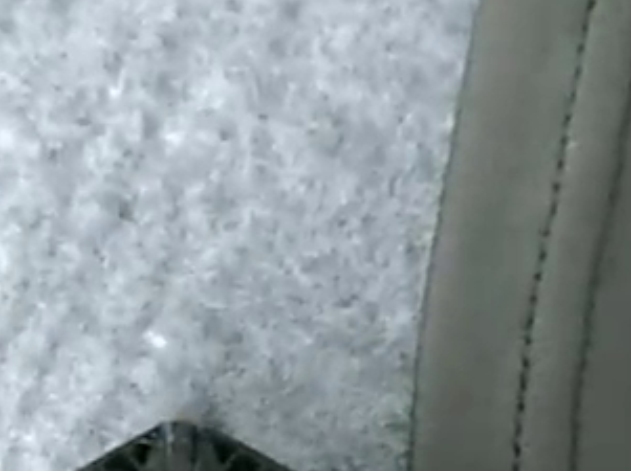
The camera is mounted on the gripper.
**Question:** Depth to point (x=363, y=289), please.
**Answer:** Depth: 11.7 cm.

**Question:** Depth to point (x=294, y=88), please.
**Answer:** Depth: 11.4 cm.

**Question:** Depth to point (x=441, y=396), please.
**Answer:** Depth: 11.5 cm.

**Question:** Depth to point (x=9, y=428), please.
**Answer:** Depth: 11.6 cm.

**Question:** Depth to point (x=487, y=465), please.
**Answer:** Depth: 11.6 cm.

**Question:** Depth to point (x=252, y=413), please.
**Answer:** Depth: 11.8 cm.

